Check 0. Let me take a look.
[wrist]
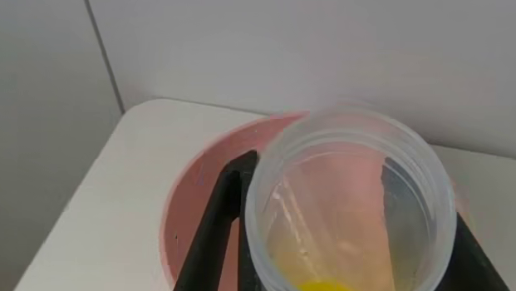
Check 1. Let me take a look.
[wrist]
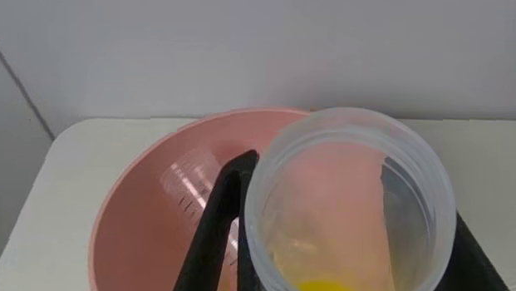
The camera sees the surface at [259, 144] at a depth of 30 cm.
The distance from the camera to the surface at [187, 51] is 35 cm.
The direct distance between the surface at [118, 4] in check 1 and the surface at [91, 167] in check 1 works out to 12 cm.
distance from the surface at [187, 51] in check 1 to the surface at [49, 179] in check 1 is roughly 13 cm
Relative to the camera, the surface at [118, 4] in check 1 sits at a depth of 33 cm.
